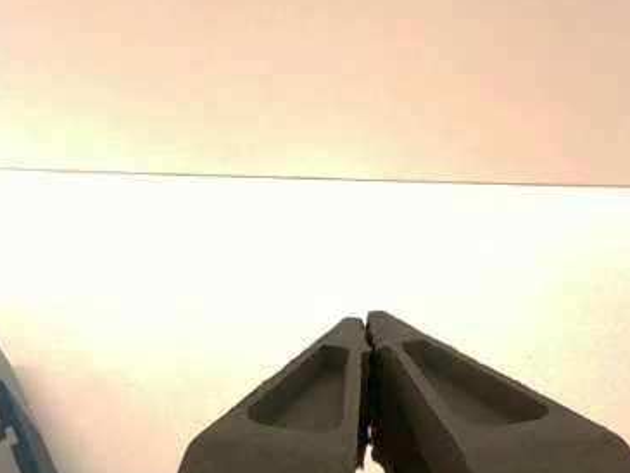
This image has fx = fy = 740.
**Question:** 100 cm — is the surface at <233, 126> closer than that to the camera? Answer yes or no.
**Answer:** yes

